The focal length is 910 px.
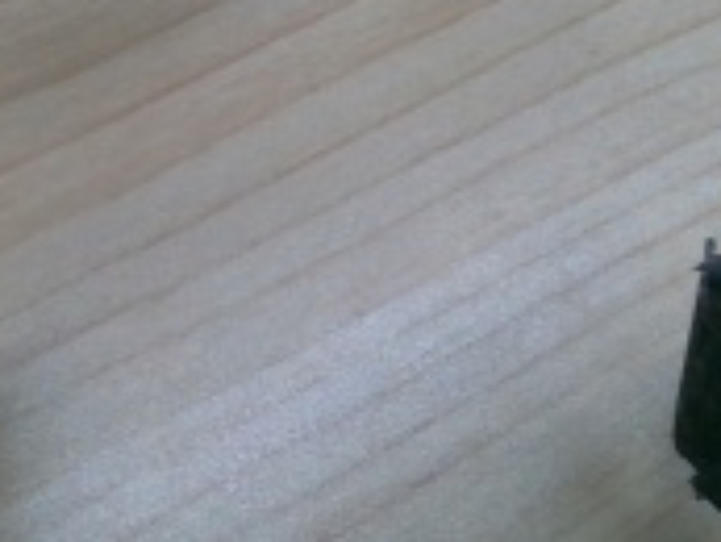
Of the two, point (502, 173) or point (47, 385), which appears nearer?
point (47, 385)

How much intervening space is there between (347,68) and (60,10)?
4.4cm

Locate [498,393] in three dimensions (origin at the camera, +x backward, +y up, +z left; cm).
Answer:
(-11.6, -1.5, -1.6)

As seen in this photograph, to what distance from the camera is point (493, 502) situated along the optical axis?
0.110m

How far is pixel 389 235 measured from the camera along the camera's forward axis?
0.123 m

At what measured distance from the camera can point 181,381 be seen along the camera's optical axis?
0.109 metres

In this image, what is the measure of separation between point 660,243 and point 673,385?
0.065 ft

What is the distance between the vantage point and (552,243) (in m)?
0.126

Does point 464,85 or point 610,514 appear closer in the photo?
point 610,514

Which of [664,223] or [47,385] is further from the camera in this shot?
[664,223]

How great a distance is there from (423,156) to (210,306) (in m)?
0.037

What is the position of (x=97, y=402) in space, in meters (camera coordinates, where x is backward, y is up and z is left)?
(-0.106, -0.016, 0.032)

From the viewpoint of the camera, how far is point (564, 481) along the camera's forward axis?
0.112m

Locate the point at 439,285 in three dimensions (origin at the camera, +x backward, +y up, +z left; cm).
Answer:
(-12.1, -0.2, -1.0)

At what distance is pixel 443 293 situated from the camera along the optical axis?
0.394ft

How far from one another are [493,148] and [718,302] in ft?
0.152

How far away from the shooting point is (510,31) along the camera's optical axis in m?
0.141

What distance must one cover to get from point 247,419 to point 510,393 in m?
0.032

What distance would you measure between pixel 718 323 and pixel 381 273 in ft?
0.137

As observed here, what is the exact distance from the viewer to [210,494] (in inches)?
4.11

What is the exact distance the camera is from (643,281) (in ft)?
0.412
